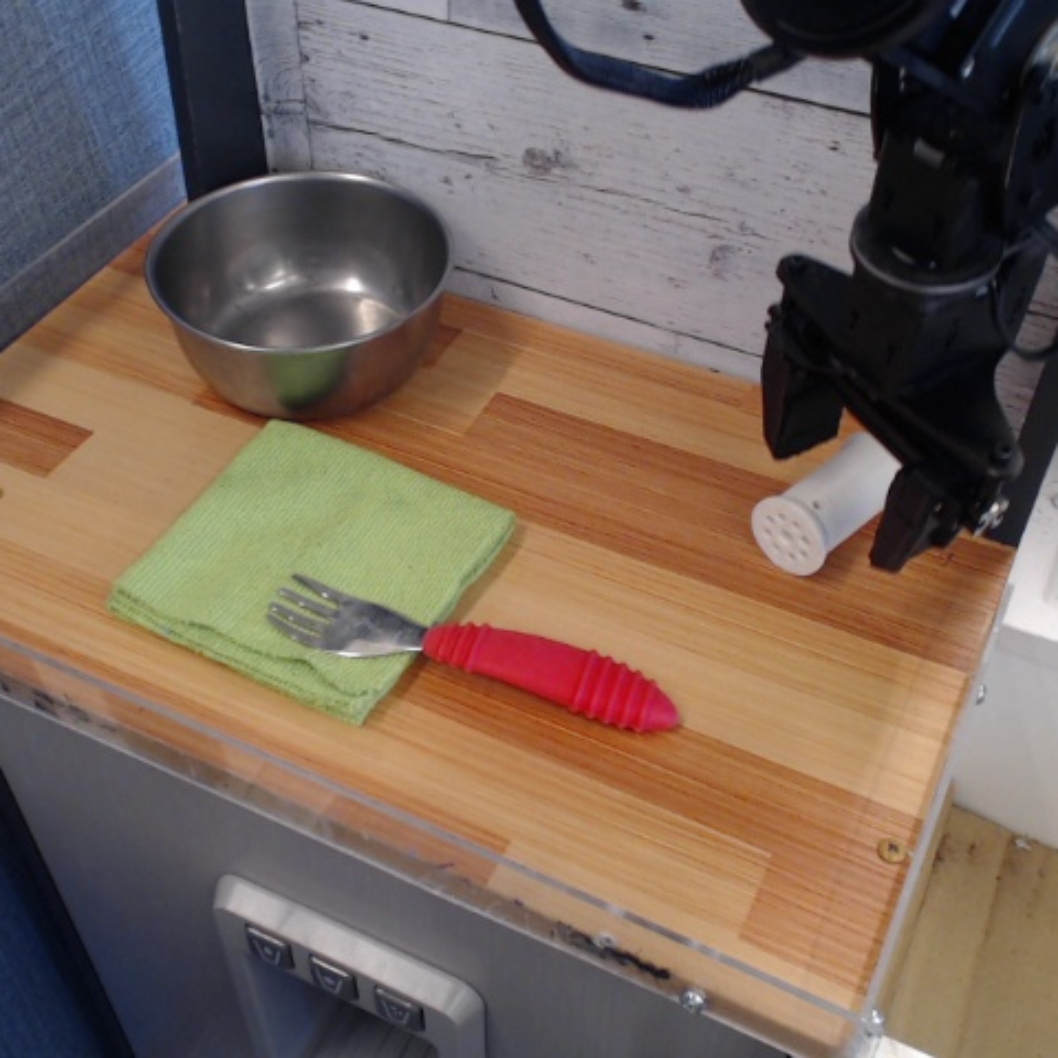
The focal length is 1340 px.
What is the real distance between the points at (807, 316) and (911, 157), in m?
0.091
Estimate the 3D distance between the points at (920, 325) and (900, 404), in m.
0.029
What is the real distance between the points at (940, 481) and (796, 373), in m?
0.063
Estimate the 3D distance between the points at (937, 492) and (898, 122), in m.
0.106
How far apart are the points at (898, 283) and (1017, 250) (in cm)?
3.8
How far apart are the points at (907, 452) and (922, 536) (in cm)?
2.5
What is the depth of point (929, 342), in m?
0.370
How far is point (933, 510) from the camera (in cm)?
38.7
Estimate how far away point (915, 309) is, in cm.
35.8
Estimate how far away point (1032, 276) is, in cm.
37.4
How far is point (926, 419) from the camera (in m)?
0.379
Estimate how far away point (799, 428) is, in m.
0.449
